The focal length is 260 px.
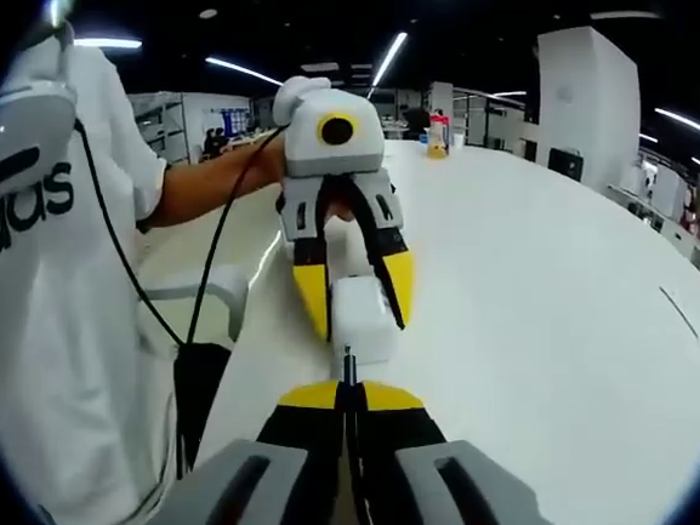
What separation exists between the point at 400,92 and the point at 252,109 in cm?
422.1

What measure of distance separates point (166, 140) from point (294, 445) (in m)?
5.731

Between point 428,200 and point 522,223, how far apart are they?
0.171 meters

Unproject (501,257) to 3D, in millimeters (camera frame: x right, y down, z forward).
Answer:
(177, -7, 262)

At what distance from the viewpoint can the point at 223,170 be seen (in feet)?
0.936

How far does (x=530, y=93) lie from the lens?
236.6 centimetres

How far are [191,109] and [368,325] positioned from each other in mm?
6432

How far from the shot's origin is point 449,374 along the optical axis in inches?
5.63

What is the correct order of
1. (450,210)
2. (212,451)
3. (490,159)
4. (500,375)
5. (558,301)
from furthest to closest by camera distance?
(490,159) > (450,210) > (558,301) > (500,375) > (212,451)

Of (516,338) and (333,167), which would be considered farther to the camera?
(333,167)

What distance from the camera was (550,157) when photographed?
2.066m

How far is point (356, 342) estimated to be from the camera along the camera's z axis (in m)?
0.144

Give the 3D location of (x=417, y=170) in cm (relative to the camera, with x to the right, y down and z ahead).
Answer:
(19.3, -26.4, 68.1)

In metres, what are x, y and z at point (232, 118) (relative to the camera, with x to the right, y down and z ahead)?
(-3.247, -4.042, 5.758)

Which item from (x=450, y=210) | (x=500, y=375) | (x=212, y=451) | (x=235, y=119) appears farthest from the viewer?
(x=235, y=119)

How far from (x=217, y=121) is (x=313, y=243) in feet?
23.236

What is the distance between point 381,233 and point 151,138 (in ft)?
17.762

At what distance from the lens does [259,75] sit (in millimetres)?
4894

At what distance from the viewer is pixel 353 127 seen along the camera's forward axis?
169 millimetres

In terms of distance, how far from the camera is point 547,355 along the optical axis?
5.53 inches

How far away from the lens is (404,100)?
574.6 cm

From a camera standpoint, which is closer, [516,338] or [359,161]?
[516,338]

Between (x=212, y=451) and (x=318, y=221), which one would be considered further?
(x=318, y=221)
